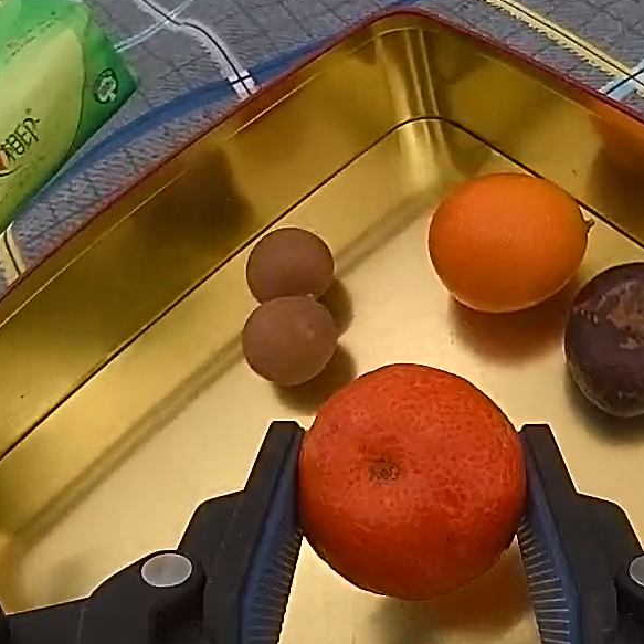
Of the green packet located at (19,81) and the dark fruit located at (639,330), which sits deeper in the scene?
The green packet is further away.

Calculate the distance from the dark fruit located at (639,330) to the orange located at (412,470). Report lengths in m.
Roughly 0.077 metres.

What's the camera's distance to the orange located at (412,470) (m)?
Estimated at 0.098 metres.

Is the orange located at (412,470)'s width under 0.06 metres? True or false?
True

